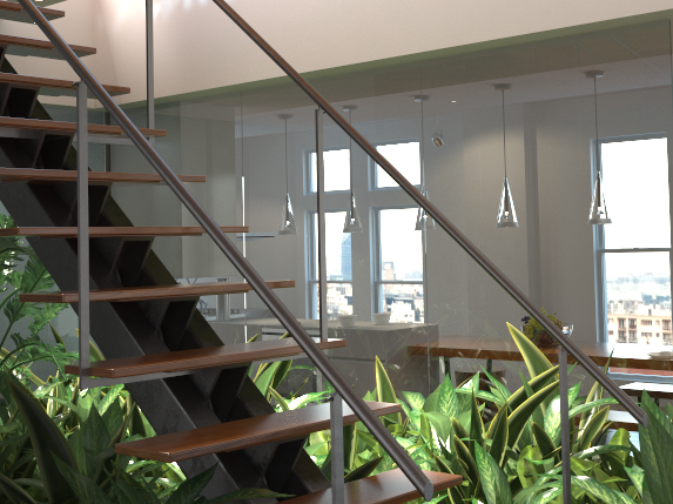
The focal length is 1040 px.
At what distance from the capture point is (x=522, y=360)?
4.28 metres

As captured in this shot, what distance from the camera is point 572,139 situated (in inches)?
161

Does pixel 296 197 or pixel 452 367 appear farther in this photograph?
pixel 296 197

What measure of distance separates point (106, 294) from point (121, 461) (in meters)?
0.87

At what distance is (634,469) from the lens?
286 cm

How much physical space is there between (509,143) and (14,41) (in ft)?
6.44

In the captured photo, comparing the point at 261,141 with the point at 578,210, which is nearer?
the point at 578,210

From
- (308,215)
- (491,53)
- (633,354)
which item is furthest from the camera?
(308,215)

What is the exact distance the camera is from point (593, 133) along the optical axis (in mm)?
4017

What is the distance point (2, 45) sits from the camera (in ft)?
11.6

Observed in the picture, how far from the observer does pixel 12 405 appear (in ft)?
14.0

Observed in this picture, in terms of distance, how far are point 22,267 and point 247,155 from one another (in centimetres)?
145

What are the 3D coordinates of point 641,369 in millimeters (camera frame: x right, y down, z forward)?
(1157, 446, 3910)

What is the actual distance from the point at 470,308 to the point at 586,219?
684 millimetres

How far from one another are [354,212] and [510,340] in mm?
1031

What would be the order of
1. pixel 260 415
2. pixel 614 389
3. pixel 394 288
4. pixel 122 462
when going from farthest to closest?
pixel 394 288
pixel 122 462
pixel 260 415
pixel 614 389

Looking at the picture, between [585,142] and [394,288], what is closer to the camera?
[585,142]

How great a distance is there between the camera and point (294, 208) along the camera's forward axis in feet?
17.0

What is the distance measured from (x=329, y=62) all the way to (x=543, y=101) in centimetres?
110

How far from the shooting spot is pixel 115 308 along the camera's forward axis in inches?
112

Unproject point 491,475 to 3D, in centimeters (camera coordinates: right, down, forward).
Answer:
(46, 66, 310)

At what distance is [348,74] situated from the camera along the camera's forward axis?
491cm

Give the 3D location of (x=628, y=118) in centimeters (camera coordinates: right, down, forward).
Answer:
(112, -51, 391)
